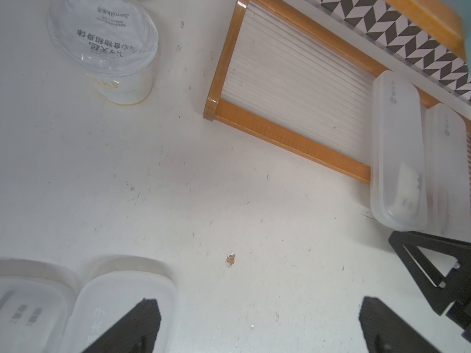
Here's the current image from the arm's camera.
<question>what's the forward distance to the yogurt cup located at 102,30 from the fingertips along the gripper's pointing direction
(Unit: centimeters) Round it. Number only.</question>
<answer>13</answer>
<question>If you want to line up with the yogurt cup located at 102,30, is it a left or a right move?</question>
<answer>left</answer>
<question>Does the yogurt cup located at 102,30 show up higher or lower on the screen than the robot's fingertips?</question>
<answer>higher</answer>
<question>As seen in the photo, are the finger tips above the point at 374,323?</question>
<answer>yes</answer>
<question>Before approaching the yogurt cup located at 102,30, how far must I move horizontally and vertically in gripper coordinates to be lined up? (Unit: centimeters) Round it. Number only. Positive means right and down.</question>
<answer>-11, -11</answer>
